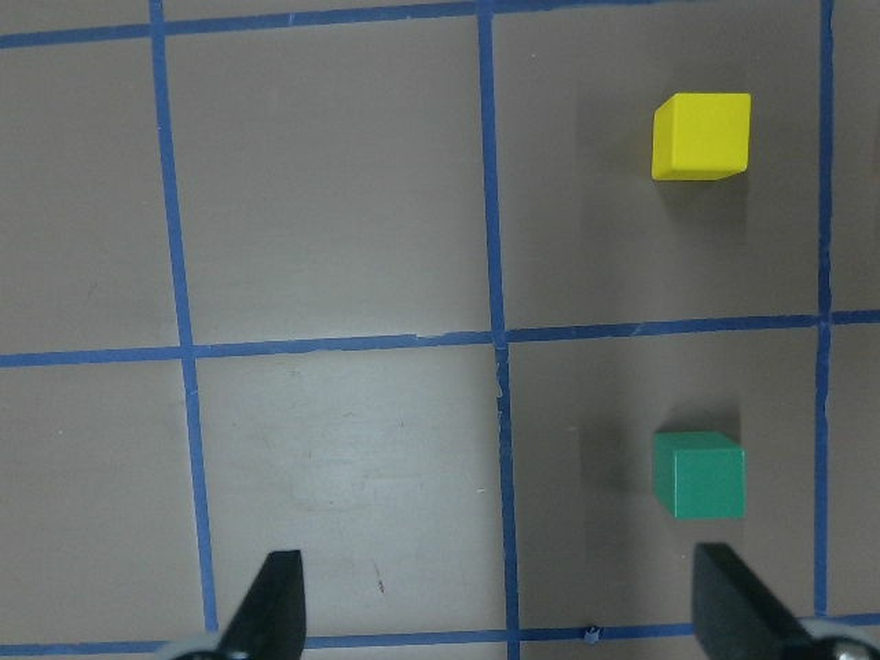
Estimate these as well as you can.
Planning a pinch grasp: is the yellow block at (701, 135) narrower than the 5 centimeters finger gap? Answer yes or no.
Answer:
No
Planning a pinch grasp: is the green block at (700, 475) narrower than the 4 centimeters finger gap? Answer yes or no.
Answer:
No
